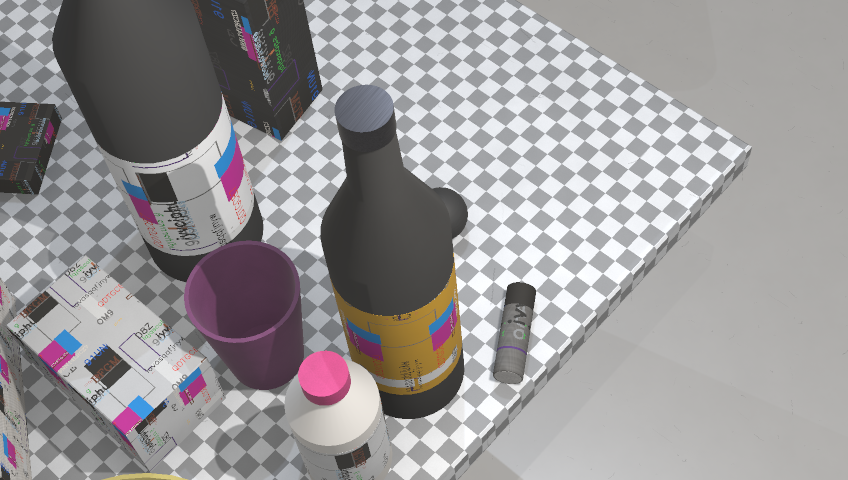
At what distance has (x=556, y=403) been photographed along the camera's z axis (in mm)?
1821

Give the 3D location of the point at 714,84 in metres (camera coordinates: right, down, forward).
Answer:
(0.466, -0.250, 2.091)

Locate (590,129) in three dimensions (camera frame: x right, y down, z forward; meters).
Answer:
(0.129, -0.086, 1.009)

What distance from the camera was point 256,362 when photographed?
2.821ft

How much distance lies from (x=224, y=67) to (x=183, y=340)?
0.227 metres

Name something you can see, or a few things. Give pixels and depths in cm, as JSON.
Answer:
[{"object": "battery", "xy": [514, 333], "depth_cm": 89.8}, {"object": "bottle", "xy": [392, 264], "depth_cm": 72.6}]

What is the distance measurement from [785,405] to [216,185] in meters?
1.151

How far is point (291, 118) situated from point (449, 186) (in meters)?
0.138

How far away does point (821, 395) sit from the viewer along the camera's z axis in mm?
1800

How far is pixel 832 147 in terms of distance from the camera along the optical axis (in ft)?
6.602

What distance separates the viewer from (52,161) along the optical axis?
40.48 inches

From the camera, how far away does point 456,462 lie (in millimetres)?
875

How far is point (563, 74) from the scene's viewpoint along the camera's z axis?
40.89 inches

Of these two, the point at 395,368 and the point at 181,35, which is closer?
the point at 181,35

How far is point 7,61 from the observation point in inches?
42.75

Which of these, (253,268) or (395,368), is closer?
(395,368)

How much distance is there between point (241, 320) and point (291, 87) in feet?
0.631

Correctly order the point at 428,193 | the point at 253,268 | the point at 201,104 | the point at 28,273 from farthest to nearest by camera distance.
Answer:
the point at 28,273 > the point at 253,268 > the point at 201,104 > the point at 428,193
